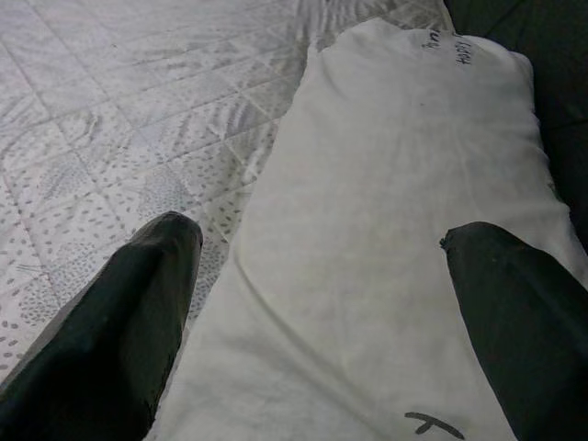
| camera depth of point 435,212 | 29.6 centimetres |
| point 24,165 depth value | 54.3 centimetres |
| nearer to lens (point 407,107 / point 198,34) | point 407,107 |
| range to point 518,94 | 42.9 centimetres |
